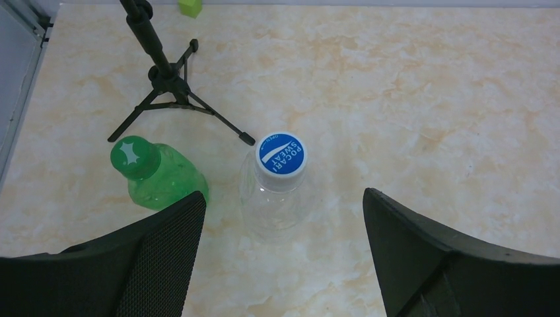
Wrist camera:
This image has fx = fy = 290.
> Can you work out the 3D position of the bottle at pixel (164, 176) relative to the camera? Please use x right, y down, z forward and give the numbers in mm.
(-99, 15, 235)
